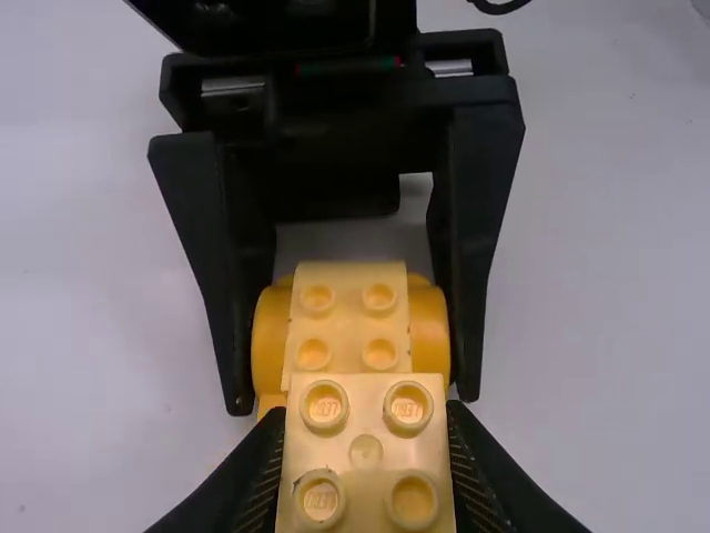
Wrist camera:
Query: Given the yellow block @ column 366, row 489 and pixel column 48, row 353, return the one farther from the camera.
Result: pixel column 48, row 353
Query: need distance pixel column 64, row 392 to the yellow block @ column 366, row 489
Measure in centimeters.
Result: 11.7
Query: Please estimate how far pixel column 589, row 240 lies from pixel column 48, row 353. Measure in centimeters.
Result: 21.2
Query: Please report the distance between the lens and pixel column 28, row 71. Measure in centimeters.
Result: 26.0
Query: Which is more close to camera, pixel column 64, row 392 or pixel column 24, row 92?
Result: pixel column 64, row 392
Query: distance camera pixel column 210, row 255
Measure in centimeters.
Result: 11.8
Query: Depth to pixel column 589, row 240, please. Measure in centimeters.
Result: 17.9
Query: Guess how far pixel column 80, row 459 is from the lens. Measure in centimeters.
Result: 13.2
